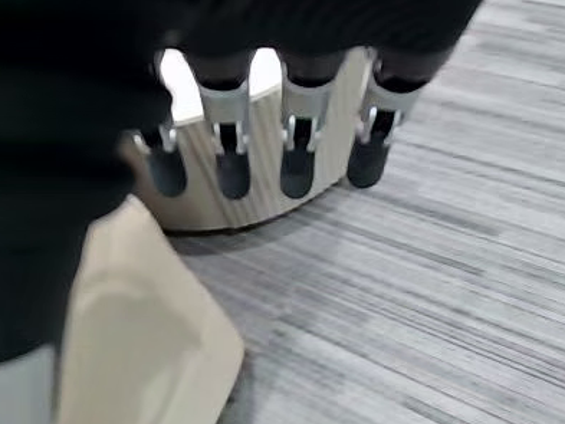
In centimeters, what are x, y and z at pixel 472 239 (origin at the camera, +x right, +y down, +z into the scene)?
(26.3, 3.9, 63.8)

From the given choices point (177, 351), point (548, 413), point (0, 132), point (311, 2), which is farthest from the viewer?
point (548, 413)

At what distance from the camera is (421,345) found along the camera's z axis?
0.57 m

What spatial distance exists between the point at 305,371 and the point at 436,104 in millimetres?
489

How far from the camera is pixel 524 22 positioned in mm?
839

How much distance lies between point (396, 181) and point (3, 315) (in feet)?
2.27

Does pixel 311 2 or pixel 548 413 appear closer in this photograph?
pixel 311 2

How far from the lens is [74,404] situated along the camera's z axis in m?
0.30

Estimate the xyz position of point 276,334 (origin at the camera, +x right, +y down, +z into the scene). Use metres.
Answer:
(-0.008, 0.169, 0.610)

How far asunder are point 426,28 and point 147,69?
5.1cm

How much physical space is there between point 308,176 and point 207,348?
1.041 ft

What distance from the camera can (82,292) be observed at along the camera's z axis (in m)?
0.31

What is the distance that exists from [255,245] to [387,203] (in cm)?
21.1

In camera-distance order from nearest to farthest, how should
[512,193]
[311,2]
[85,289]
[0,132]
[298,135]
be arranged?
[0,132]
[311,2]
[298,135]
[85,289]
[512,193]

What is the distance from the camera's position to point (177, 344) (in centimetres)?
39.6

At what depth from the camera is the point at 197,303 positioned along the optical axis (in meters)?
0.43

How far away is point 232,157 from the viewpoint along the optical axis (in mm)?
175

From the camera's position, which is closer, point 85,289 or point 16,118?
point 16,118

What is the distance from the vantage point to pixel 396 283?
2.039ft

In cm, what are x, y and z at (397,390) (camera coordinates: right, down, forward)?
(14.2, 22.1, 54.6)

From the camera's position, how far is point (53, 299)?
0.06 metres

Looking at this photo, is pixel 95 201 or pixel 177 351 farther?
pixel 177 351

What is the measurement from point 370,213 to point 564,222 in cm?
25.6
